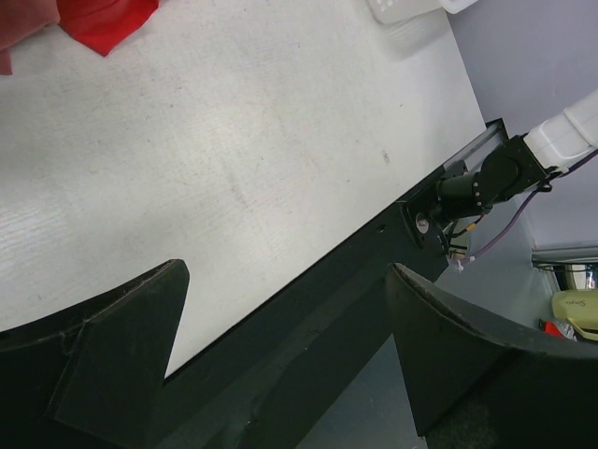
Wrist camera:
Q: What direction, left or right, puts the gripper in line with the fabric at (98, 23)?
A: Left
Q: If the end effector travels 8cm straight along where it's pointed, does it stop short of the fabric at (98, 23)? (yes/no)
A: Yes
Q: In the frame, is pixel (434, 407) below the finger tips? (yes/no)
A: Yes
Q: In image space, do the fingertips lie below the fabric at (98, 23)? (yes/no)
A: Yes
